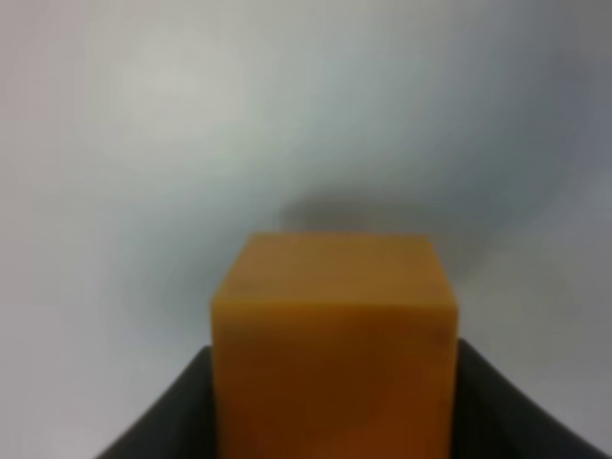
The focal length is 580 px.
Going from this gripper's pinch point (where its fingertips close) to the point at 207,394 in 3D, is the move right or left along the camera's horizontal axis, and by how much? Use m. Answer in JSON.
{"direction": "left", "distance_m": 0.020}

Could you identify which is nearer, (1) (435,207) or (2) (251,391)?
(2) (251,391)

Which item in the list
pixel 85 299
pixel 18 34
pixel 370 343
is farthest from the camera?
pixel 85 299

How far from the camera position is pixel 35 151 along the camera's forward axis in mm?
155

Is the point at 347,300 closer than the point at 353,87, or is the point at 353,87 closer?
the point at 347,300

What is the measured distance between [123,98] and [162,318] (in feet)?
0.204

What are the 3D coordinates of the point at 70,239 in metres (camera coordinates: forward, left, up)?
(0.162, 0.066, -0.003)

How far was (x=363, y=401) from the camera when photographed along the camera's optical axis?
104 millimetres

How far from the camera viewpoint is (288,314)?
10.1 centimetres

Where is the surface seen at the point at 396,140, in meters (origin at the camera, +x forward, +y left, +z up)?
(0.153, -0.023, 0.024)

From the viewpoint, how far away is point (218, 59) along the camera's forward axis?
14.7 centimetres

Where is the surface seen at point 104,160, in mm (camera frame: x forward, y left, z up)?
(156, 54, 19)

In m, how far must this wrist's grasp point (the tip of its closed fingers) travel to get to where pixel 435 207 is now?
0.062

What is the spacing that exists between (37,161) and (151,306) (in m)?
0.050

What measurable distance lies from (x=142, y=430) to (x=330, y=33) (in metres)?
0.099

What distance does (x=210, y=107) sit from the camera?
0.496ft

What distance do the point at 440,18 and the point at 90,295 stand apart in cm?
12.0

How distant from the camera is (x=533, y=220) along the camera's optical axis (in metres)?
0.160

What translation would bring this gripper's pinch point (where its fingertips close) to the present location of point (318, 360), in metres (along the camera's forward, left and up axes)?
(-0.019, 0.001, 0.007)

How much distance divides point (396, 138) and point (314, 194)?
0.087 ft

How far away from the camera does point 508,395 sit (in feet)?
0.356

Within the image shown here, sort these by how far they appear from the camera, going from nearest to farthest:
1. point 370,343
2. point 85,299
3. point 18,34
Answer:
point 370,343 → point 18,34 → point 85,299

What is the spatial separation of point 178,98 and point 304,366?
0.270 ft

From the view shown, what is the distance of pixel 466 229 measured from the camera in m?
0.160

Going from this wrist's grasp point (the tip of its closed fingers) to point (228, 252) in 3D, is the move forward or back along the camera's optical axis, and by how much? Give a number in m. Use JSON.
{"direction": "forward", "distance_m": 0.043}

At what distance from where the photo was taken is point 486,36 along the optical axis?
0.475 feet
